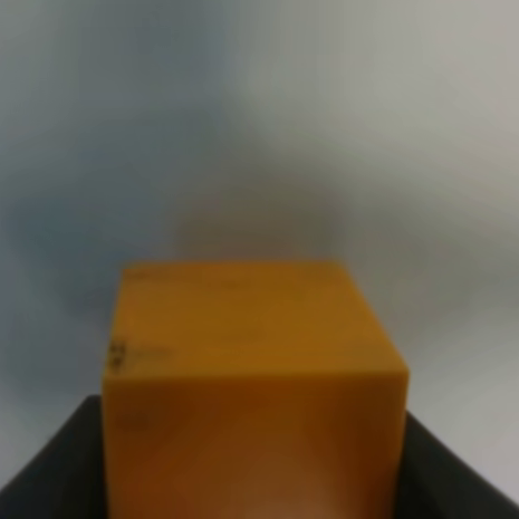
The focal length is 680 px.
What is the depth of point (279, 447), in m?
0.095
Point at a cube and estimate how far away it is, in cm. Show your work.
Position in the image: (255, 386)
Edge pixels: (103, 390), (406, 390)
Span in pixels = 406 - 103 = 303 px
Real span ~ 4.2 cm
Depth = focal length * real span / span in pixels = 680 * 4.2 / 303 = 9.4 cm
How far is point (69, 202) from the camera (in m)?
0.137
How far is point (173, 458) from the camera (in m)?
0.094
